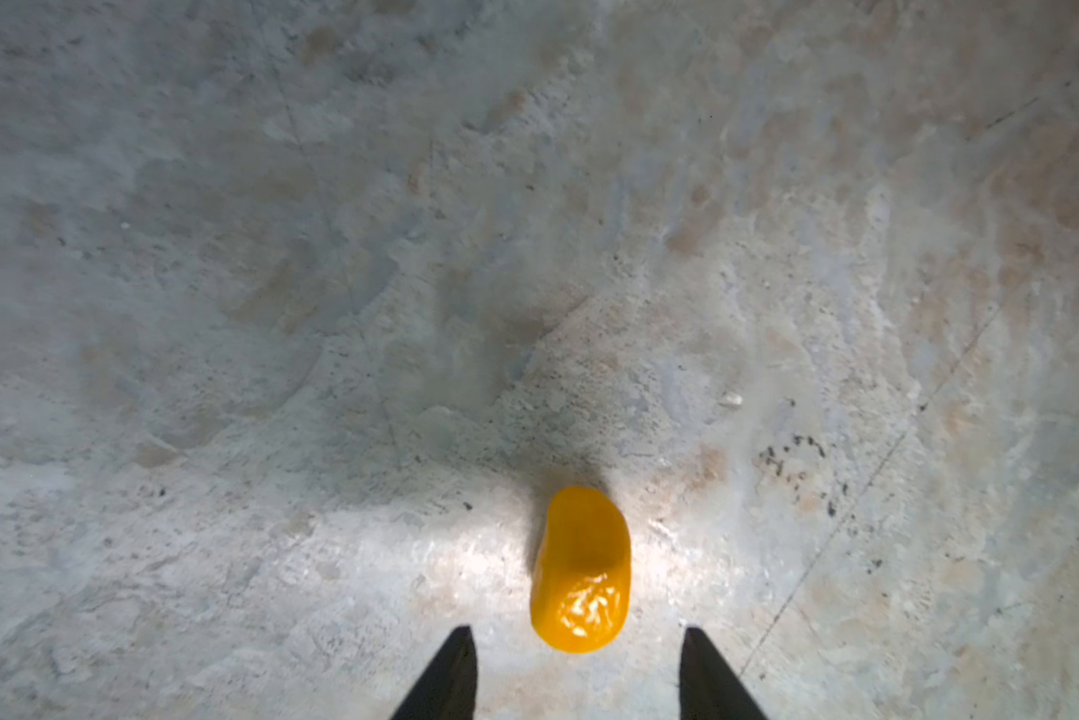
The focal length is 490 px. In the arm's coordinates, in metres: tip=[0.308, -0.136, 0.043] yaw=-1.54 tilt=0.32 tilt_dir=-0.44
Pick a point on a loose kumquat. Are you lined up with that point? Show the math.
Loose kumquat: at (580, 571)
Spot straight below the gripper: (561, 595)
Gap right in the image ≈ 0.004 m
Gap up in the image ≈ 0.005 m
Image right, in the arm's axes = (cos(yaw), sin(yaw)) = (cos(-1.54), sin(-1.54)) = (0.031, -1.000)
Image up, in the arm's axes = (-sin(yaw), cos(yaw)) = (1.000, 0.031)
Move = gap right × image right + gap up × image up = 0.004 × (0.031, -1.000) + 0.005 × (1.000, 0.031) = (0.005, -0.004) m
New position = tip + move = (0.308, -0.136) + (0.005, -0.004) = (0.313, -0.140) m
Length of the move = √(0.005² + (-0.004)²) = 0.006 m
Lined up (within 0.02 m)? 0.006 < 0.02, so yes
